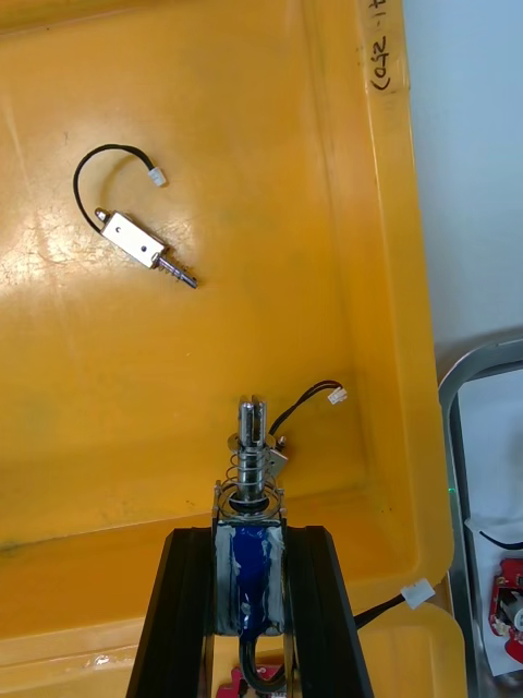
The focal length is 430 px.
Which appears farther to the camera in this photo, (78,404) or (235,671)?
(235,671)

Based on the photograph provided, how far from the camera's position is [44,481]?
0.832ft

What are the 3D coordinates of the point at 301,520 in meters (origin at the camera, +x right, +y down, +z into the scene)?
(0.028, 0.103, 0.241)

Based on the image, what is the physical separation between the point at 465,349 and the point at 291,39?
0.605 feet

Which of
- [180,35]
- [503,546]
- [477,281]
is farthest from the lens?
[503,546]

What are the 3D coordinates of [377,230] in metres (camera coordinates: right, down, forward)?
(0.048, -0.041, 0.163)

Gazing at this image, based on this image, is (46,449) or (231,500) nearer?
(231,500)

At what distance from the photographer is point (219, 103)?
0.210 metres

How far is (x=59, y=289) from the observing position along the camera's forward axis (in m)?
0.229

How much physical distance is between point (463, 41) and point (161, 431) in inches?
10.05

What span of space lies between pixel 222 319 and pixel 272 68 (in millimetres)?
127

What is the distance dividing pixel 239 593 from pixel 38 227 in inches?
8.00

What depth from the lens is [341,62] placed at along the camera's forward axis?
0.168m

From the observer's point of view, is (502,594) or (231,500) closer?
(231,500)

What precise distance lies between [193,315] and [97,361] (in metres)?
0.060

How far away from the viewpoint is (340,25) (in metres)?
0.161

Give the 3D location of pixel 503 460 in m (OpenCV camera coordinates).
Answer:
(0.150, 0.073, 0.252)

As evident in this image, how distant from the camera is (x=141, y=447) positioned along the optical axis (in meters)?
0.249

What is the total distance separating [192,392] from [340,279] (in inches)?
4.03

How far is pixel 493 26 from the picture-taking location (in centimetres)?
20.6

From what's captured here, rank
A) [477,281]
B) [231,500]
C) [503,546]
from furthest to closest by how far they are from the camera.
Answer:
[503,546] → [477,281] → [231,500]

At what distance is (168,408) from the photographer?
0.801 feet

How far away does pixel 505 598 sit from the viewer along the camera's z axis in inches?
10.33
